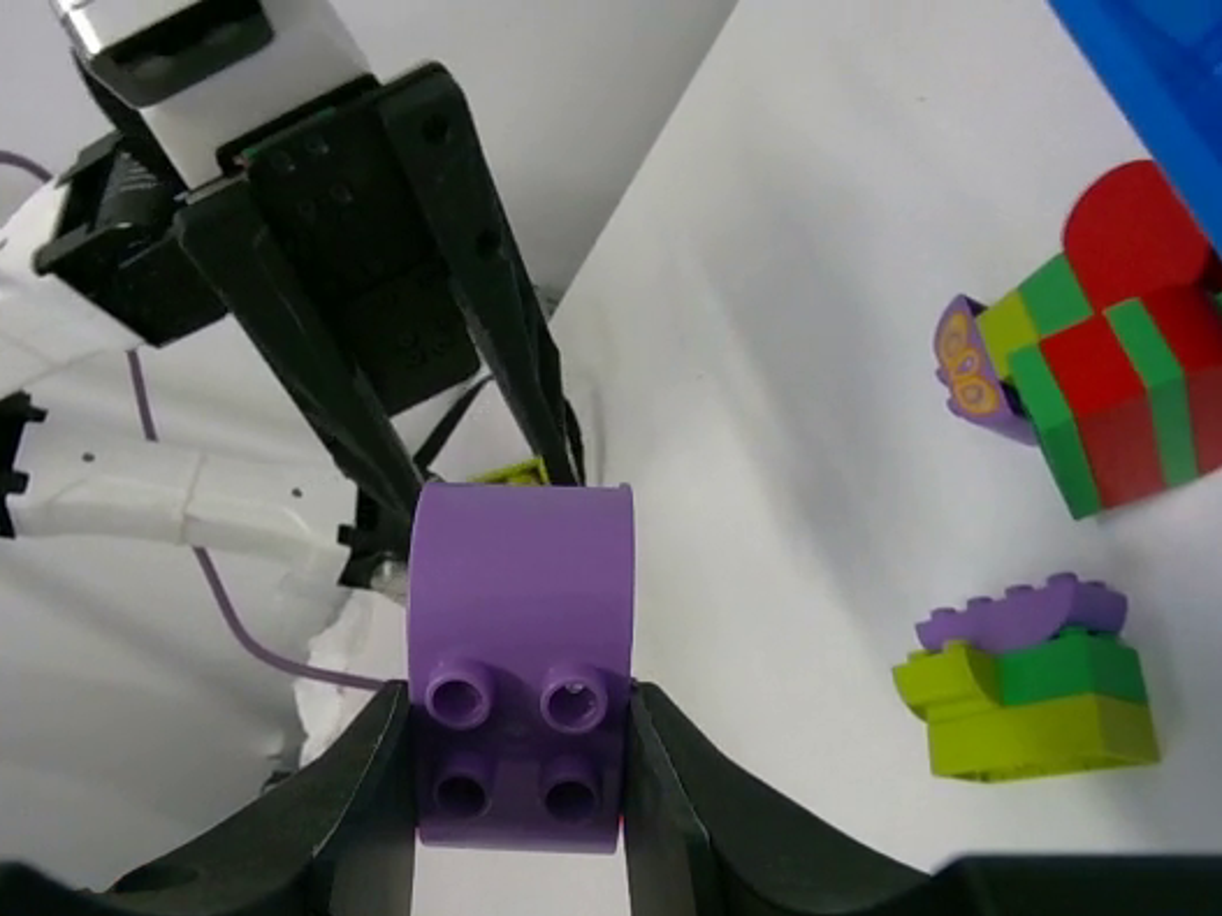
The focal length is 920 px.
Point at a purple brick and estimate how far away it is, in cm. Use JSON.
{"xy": [518, 569], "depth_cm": 12.5}
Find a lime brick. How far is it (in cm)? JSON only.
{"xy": [1056, 300], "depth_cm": 32.3}
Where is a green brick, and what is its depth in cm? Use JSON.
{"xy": [1137, 330], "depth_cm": 26.4}
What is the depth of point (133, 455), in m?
0.540
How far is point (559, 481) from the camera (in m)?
0.263
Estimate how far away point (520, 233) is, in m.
0.840
